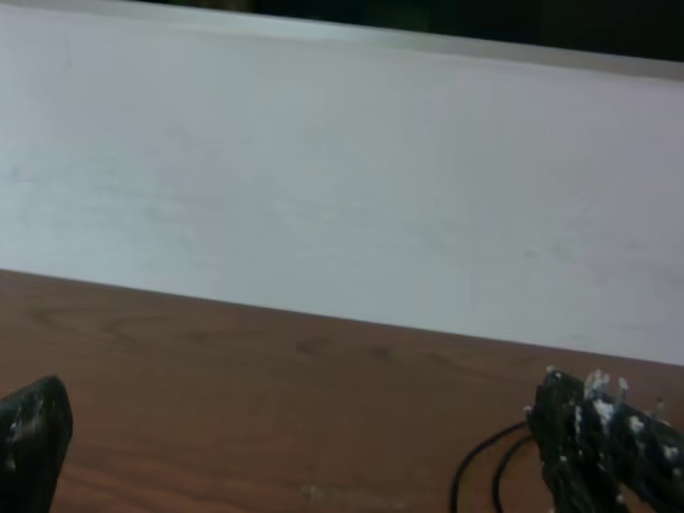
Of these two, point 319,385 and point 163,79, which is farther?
point 163,79

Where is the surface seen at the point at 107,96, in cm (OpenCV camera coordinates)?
(-29.7, -20.3, 55.4)

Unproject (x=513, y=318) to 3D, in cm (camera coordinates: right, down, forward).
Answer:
(23.6, 8.6, 67.1)

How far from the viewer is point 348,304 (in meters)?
0.66

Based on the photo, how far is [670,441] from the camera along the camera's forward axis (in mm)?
70

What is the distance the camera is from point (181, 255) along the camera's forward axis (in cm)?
62.6

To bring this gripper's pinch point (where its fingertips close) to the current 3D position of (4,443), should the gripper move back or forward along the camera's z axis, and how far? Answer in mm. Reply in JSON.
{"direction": "back", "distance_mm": 26}

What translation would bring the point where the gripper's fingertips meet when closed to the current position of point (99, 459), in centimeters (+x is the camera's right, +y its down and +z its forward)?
(-18.8, 13.2, 26.4)

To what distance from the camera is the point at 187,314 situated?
599 mm

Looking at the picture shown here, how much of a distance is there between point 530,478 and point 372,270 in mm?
304

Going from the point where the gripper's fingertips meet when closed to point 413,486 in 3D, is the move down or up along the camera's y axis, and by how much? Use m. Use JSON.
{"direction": "down", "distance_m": 0.159}

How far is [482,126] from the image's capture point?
585 millimetres

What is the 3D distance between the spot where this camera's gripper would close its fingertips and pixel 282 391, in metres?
0.41

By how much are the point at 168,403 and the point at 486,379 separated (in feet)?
1.21

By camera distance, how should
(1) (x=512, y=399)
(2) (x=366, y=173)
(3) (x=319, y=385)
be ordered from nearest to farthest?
(3) (x=319, y=385)
(1) (x=512, y=399)
(2) (x=366, y=173)

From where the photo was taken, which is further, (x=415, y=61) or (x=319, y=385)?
(x=415, y=61)

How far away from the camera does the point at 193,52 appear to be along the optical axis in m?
0.54

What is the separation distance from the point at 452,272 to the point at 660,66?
1.150 ft

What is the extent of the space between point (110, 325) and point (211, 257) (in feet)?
0.52

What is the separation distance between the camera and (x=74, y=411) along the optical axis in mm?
401

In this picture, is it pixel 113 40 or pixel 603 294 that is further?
pixel 603 294

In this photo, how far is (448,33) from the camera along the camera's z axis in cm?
60.0

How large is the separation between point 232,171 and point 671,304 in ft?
2.02

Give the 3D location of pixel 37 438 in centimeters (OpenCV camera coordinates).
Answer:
(-5.4, 3.3, 7.7)

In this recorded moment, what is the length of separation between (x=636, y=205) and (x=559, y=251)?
10.5cm

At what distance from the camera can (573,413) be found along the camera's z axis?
8.6cm

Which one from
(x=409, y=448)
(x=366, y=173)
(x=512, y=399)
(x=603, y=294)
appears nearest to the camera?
(x=409, y=448)
